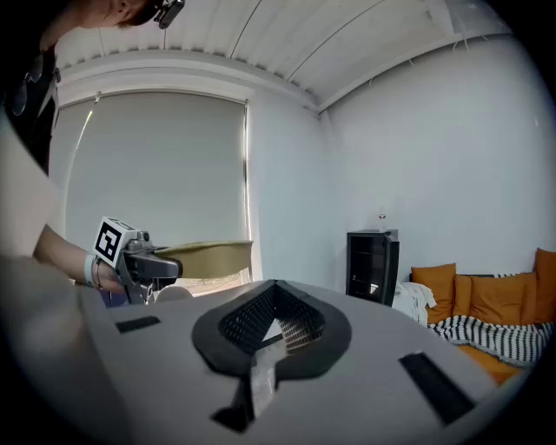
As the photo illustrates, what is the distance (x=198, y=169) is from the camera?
3.337ft

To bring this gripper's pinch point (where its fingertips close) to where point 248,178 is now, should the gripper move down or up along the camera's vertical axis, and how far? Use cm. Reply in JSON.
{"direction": "up", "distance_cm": 44.4}

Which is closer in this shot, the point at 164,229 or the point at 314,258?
the point at 164,229

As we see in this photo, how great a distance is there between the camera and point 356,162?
1321mm

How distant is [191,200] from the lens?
98.4 centimetres

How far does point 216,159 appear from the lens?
109.8 cm

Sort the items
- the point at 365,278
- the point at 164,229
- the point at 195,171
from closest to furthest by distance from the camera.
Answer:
the point at 164,229, the point at 195,171, the point at 365,278

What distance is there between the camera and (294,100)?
4.526 ft

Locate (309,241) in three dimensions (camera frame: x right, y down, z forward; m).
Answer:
(0.327, 0.227, 1.339)

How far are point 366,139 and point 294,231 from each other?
4.352 feet

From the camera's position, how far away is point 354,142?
4.301ft

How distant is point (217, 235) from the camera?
1.081m

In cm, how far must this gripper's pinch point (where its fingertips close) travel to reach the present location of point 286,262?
112.3

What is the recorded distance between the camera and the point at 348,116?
1293 mm

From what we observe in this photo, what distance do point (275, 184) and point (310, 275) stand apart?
39.71 inches

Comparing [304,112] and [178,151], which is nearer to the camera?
[178,151]

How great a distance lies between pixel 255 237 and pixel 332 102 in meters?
1.997

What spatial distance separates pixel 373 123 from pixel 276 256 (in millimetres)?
1762

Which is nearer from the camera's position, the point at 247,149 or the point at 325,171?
the point at 247,149

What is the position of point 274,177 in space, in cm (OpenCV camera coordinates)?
(-3.9, -37.8, 115.6)

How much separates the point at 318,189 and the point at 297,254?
773 millimetres

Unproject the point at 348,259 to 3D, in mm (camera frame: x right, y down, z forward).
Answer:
(679, 386, 1149)

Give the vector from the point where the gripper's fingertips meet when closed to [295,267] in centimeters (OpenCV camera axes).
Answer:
(17.6, 41.3, 112.0)

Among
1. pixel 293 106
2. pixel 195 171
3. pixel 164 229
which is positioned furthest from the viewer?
pixel 293 106

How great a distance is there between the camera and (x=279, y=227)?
1.154 metres

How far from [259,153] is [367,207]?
1.241 m

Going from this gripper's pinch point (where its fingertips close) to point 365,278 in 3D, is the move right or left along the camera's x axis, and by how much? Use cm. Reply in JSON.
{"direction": "right", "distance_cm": 92.0}
